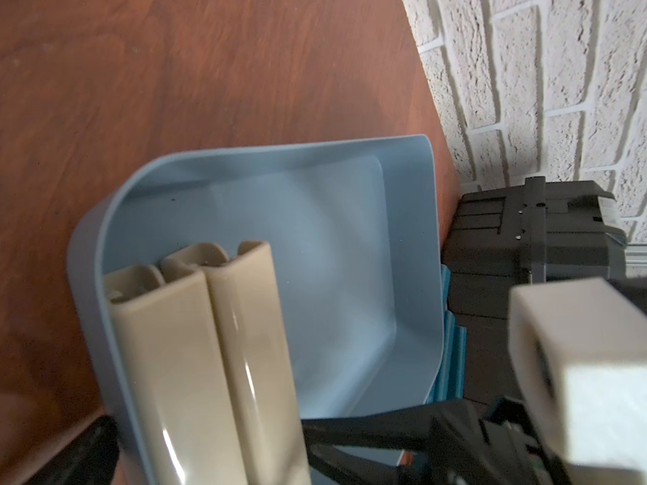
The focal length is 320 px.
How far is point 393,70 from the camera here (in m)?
0.316

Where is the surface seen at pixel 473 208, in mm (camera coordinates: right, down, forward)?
(228, -49, 536)

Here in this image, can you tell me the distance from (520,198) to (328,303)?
1.372 feet

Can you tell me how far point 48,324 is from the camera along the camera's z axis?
0.083m

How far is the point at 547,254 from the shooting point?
16.14 inches

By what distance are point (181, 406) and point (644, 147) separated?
0.688 m

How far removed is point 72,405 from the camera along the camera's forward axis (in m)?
0.088

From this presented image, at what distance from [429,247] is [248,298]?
8.85 inches

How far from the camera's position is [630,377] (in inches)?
3.13

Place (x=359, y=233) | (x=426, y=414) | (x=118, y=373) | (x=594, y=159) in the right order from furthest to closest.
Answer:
1. (x=594, y=159)
2. (x=359, y=233)
3. (x=426, y=414)
4. (x=118, y=373)

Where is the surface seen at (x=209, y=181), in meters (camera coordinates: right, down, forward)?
(-0.049, -0.024, 0.130)

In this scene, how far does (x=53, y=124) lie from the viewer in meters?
0.084

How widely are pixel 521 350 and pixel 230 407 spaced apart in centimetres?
9.0

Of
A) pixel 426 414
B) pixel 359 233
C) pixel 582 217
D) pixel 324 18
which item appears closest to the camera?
pixel 426 414

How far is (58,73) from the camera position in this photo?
8.5 cm

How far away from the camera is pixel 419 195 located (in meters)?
0.284

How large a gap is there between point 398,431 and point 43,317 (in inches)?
5.72

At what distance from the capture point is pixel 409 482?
0.522ft

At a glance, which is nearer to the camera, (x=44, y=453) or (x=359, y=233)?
(x=44, y=453)

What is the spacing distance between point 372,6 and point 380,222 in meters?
0.170

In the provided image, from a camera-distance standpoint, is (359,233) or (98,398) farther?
(359,233)

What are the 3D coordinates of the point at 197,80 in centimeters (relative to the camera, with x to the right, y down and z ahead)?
(-5.3, -6.3, 12.7)

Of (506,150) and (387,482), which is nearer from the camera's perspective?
(387,482)
